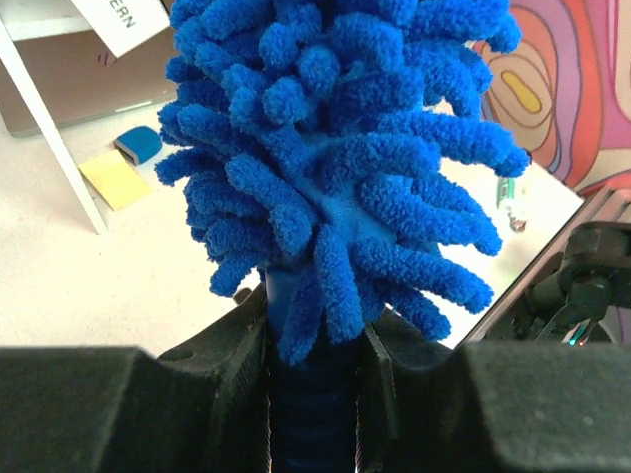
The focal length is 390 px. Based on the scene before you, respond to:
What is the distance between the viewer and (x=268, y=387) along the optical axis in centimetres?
10.1

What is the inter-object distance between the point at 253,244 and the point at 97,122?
543 mm

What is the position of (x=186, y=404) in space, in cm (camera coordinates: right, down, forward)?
(-1.5, 2.0, 4.7)

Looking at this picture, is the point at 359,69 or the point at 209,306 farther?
the point at 209,306

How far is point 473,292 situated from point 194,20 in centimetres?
9.0

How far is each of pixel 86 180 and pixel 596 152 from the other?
77.7cm

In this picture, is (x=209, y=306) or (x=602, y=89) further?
(x=602, y=89)

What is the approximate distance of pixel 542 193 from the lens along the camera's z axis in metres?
0.63

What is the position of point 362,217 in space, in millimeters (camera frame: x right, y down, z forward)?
(11, -4, 92)

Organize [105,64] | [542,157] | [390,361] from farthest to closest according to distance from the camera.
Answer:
[542,157] → [105,64] → [390,361]

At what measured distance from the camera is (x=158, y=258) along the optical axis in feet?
1.48

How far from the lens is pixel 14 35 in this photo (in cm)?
25.7

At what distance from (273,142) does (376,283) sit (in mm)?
42

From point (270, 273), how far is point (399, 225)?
34 mm

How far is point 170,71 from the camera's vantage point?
0.10m

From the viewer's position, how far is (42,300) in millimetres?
402

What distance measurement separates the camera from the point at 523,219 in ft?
1.89

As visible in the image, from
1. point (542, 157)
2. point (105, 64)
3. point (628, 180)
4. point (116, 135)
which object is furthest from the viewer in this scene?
point (542, 157)

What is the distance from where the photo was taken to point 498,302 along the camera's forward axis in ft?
1.65

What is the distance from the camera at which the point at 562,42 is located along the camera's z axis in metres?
0.60

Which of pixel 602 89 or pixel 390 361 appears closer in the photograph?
pixel 390 361

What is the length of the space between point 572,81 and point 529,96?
7.3 cm

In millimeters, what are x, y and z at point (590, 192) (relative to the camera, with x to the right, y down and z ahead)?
(491, -79, 692)
